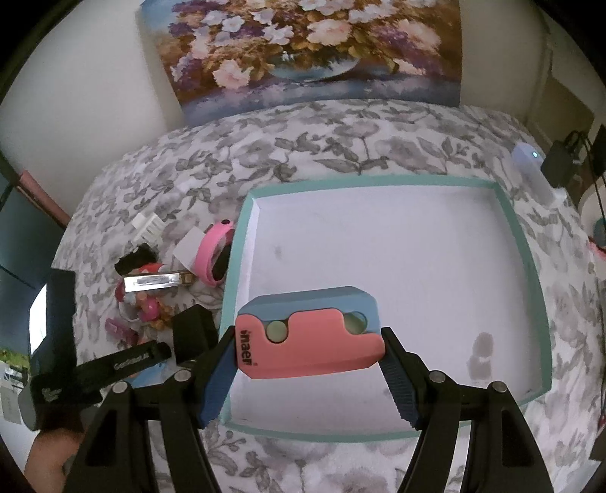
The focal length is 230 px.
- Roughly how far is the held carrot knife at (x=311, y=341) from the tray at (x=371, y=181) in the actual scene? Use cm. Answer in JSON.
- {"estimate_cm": 18}
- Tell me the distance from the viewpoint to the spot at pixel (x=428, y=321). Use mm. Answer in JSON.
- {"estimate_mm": 176}
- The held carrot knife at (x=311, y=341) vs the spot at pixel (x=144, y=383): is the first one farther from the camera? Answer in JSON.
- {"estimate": false}
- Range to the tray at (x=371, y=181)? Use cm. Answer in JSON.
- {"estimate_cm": 22}
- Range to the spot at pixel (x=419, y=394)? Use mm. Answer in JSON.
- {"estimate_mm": 64}
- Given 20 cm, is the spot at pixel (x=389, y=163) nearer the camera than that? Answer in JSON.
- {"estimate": false}
